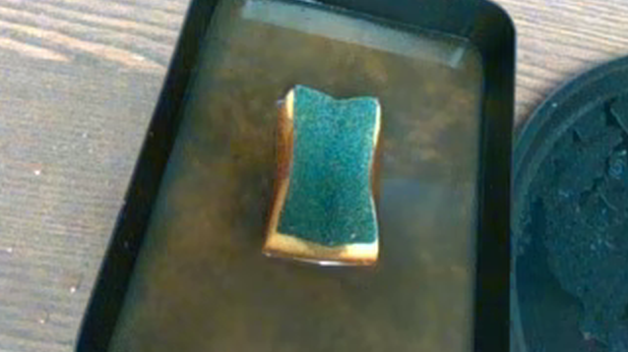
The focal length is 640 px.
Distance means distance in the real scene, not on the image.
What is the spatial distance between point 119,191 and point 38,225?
1.62 inches

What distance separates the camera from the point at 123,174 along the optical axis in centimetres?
34.3

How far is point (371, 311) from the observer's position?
1.059 feet

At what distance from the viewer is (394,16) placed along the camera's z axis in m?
0.411

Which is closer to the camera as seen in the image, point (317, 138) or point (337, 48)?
point (317, 138)

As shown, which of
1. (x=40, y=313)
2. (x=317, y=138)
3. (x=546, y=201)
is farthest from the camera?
(x=546, y=201)

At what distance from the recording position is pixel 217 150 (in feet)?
1.162

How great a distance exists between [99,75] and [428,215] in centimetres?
20.0

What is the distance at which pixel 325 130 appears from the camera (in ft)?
1.109

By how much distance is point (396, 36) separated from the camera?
1.348 ft

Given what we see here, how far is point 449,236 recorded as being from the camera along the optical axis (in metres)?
0.349

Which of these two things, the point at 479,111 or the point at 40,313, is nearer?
the point at 40,313

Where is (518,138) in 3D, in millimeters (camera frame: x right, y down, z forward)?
(124, -22, 379)

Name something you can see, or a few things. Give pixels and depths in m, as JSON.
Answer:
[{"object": "green-and-yellow sponge", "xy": [331, 176], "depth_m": 0.325}]

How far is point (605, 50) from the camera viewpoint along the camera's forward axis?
17.31 inches

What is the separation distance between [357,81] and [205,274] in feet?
0.491

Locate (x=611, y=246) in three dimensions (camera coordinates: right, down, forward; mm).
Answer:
(175, 42, 362)

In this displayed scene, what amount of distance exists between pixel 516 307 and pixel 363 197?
0.104 meters
